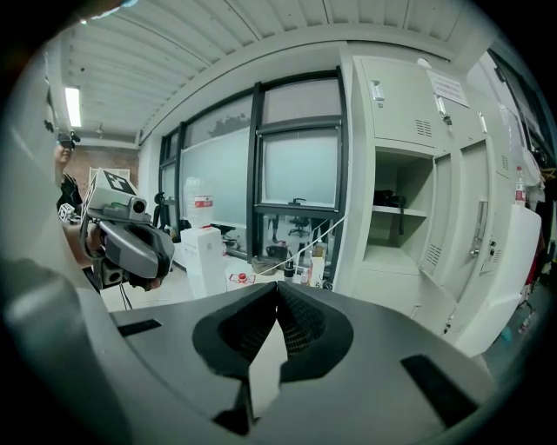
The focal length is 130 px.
the point at [202, 205] depth (from camera) - 107 centimetres
estimated depth of the point at [219, 170] - 162 centimetres
farthest of the point at [180, 197] and the point at [174, 275] - the point at [180, 197]
distance camera to the point at [333, 211] - 109 centimetres
the point at [372, 291] depth - 42 centimetres
distance the point at [383, 165] to the point at [333, 211] - 54 centimetres
line length the point at [180, 197] to the point at [372, 291] - 285 centimetres
the point at [383, 165] depth estimate - 65 centimetres
